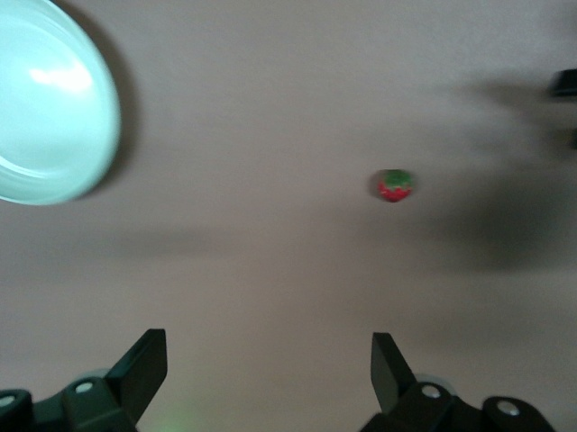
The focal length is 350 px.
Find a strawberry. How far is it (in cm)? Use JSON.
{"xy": [395, 184], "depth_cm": 35.0}
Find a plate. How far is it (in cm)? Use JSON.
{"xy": [45, 118], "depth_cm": 33.9}
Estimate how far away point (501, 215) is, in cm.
37.6
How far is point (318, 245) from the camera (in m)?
0.390
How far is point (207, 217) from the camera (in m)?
0.379
